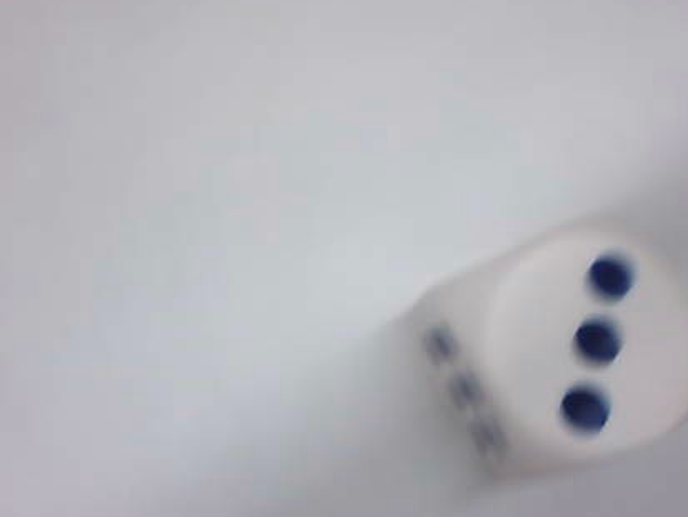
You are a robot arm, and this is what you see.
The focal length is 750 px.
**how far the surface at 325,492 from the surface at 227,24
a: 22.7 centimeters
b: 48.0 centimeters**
a

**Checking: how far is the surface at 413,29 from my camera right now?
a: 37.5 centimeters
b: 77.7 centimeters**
a

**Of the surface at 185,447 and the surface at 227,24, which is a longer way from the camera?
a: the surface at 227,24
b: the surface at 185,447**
a

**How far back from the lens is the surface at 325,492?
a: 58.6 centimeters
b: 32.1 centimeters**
b

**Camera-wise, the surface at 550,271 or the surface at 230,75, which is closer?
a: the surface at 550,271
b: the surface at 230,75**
a

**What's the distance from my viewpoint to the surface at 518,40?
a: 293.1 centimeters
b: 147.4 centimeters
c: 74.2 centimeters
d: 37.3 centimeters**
d

